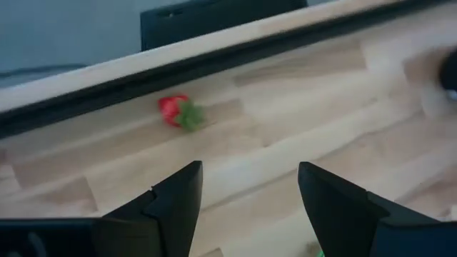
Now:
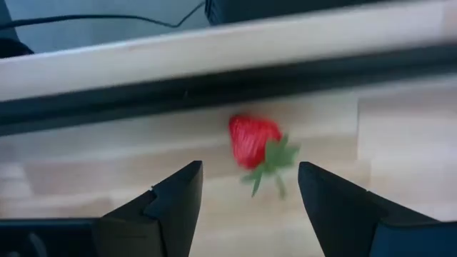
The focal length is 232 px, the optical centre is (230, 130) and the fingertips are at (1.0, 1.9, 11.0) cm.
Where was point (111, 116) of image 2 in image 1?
[79, 111]
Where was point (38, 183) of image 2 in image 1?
[27, 176]
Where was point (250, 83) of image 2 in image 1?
[165, 76]
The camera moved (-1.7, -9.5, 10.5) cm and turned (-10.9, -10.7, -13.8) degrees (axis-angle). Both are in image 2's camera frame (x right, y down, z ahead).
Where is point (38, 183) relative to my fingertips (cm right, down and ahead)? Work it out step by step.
Match in image 1: (27, 176)
Lens distortion: small
Without the rotation = (27, 176) rotated by (10.9, 10.7, 13.8) degrees = (94, 90)
Parallax in y = 90 − 183 = -93 px
Pixels from centre = 90 − 130 = -40 px
Depth = (focal length × move down − pixels from centre × move ahead) ÷ parallax = (232 × (-9.5) − (-40) × 10.5) ÷ (-93) = (-2204 − (-420)) ÷ (-93) = -1784 ÷ (-93) = 19.2 cm
Right of the camera ≈ -16.2 cm
Down from the camera ≈ 4.4 cm
From the fingertips = (right, down, depth) − fingertips = (-16.2, 4.4, 19.2) − (1.0, 1.9, 11.0) = (-17.2, 2.5, 8.2) cm
Is that point where the fingertips would close? no
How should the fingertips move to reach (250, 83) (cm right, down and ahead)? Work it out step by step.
Match in image 1: (165, 76)
Lens distortion: small
Without the rotation = (165, 76) rotated by (10.9, 10.7, 13.8) degrees = (227, 20)
Parallax in y = 20 − 83 = -63 px
Pixels from centre = 20 − 130 = -110 px
Depth = (focal length × move down − pixels from centre × move ahead) ÷ parallax = (232 × (-9.5) − (-110) × 10.5) ÷ (-63) = (-2204 − (-1155)) ÷ (-63) = -1049 ÷ (-63) = 16.7 cm
Right of the camera = (x − centre x) × depth ÷ focal length = (250 − 230) × 16.7 ÷ 232 = 1.4 cm
Down from the camera = (y − centre y) × depth ÷ focal length = (83 − 130) × 16.7 ÷ 232 = -3.4 cm
From the fingertips = (right, down, depth) − fingertips = (1.4, -3.4, 16.7) − (1.0, 1.9, 11.0) = (0.4, -5.3, 5.7) cm
Is that point where the fingertips would close? no
